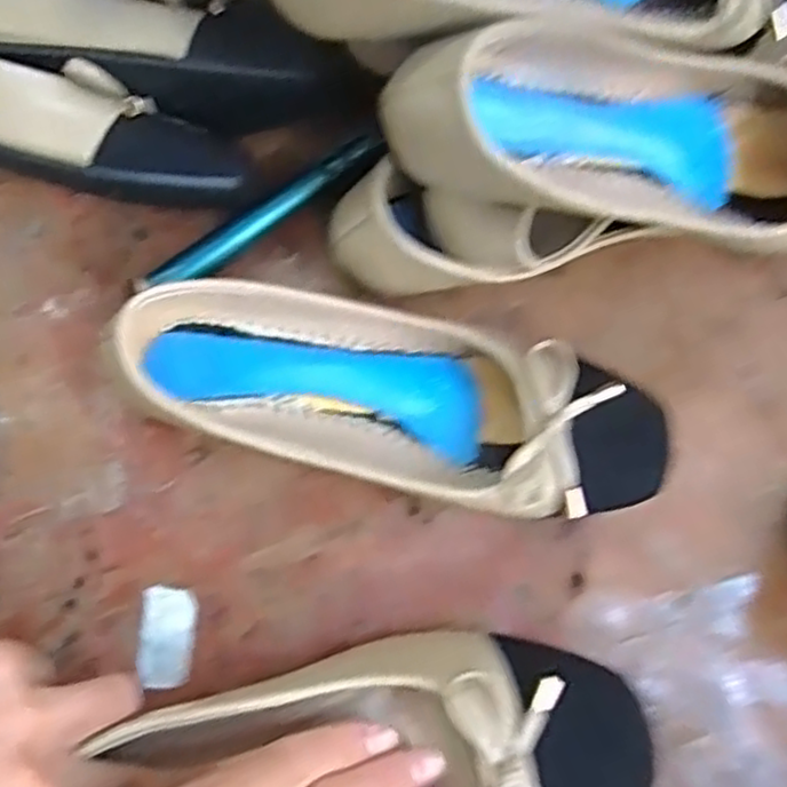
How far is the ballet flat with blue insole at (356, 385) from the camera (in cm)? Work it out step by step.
Endpoints: (112, 345), (670, 458)
Physical size ≈ 24.9 cm
Apparent size = √((670 - 112)² + (458 - 345)²) = 569 px
Focal length ≈ 780 px
Depth = focal length × physical size / apparent size = 780 × 24.9 / 569 = 34.1 cm
